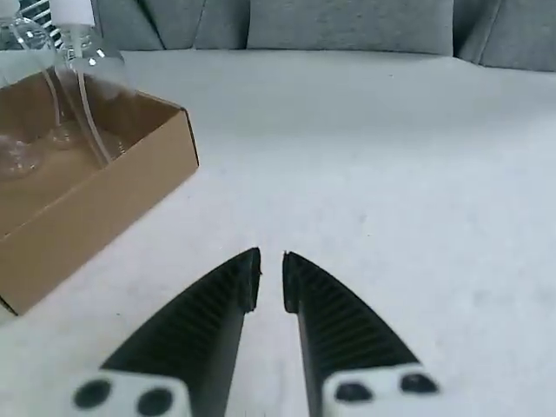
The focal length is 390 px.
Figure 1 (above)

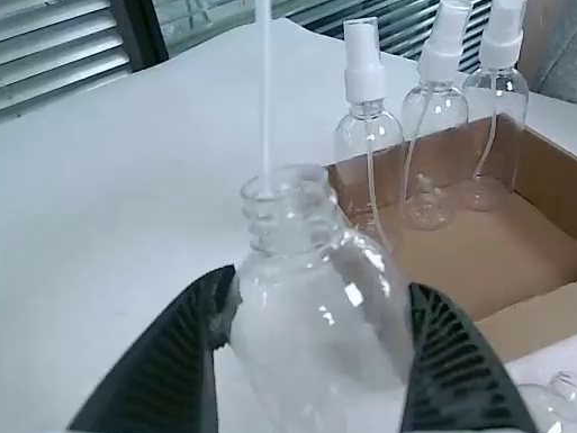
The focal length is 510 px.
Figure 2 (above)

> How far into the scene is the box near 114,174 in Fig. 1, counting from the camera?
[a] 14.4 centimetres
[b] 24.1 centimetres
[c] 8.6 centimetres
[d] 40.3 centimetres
[b]
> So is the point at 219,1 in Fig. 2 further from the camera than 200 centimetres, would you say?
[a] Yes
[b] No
[b]
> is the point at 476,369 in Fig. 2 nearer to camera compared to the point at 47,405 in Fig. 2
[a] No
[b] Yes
[b]
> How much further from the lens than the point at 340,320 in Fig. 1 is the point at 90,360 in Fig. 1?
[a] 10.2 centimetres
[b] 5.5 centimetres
[a]
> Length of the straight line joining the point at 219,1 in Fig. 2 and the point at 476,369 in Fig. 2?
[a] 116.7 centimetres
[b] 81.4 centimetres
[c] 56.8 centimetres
[b]
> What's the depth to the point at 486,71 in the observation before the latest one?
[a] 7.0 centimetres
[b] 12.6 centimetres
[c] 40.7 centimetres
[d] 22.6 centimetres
[c]
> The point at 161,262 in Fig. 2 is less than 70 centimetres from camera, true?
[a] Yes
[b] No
[a]
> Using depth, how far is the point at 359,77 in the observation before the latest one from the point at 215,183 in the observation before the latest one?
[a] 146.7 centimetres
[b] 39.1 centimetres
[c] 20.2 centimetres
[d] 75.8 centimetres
[c]
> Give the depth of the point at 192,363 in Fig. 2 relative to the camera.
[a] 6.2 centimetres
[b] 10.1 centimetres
[b]
